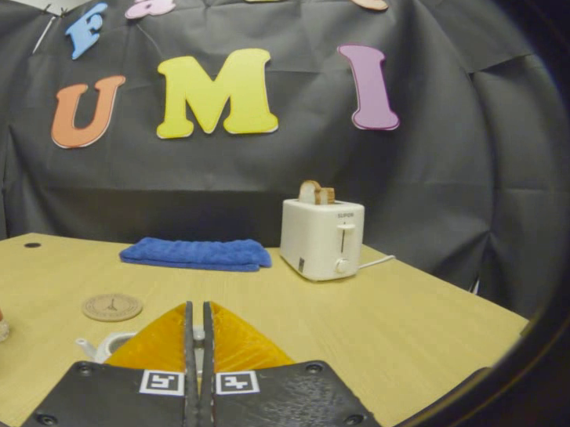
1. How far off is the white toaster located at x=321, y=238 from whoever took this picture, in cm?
The depth is 46.6 cm.
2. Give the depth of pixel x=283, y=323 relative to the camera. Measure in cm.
32.9 cm, roughly.
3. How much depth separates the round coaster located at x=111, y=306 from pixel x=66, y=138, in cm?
Depth difference is 32.2 cm.
